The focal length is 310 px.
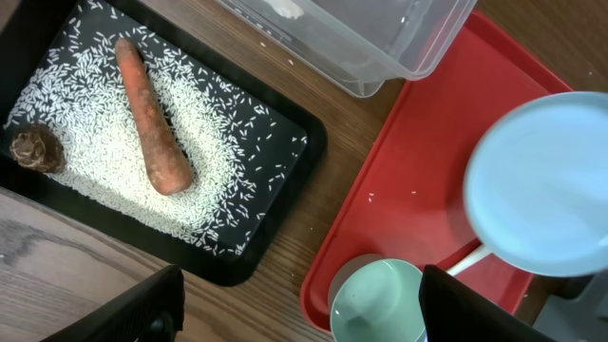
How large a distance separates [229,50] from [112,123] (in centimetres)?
13.2

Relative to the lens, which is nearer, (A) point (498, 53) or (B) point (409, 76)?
(B) point (409, 76)

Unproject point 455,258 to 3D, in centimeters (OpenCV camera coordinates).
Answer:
(19.6, 11.3, 39.9)

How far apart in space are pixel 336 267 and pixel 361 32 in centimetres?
26.5

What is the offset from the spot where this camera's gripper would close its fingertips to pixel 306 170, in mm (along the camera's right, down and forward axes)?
(3, -35, 237)

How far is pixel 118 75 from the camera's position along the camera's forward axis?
28.6 centimetres

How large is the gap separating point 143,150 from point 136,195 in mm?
53

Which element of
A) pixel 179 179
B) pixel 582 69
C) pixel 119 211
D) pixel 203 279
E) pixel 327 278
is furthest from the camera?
pixel 582 69

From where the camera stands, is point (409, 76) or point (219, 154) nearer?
point (409, 76)

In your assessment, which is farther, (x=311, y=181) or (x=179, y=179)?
(x=311, y=181)

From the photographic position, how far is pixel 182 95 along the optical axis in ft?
0.986

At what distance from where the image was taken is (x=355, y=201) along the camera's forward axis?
1.172ft

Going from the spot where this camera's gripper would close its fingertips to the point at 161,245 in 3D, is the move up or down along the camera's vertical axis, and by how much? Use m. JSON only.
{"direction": "down", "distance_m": 0.037}

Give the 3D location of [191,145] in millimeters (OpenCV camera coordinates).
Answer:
(-113, -26, 307)

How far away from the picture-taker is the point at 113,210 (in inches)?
11.66

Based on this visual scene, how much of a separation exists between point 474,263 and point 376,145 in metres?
0.220

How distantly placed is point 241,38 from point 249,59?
2.1 cm

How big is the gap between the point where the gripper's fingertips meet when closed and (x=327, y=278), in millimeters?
281

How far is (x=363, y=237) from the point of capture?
1.197 ft

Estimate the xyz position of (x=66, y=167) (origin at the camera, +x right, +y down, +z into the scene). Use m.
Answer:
(-0.221, -0.004, 0.283)

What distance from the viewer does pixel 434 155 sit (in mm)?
374

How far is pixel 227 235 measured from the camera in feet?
1.074

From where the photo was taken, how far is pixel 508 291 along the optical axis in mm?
427

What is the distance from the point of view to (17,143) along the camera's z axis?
251 mm

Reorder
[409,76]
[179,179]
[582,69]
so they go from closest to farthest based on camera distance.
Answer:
[409,76]
[179,179]
[582,69]

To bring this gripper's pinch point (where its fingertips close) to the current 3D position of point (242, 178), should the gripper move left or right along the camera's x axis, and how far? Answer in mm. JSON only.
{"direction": "left", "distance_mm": 64}

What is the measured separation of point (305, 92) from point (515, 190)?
25.2 centimetres
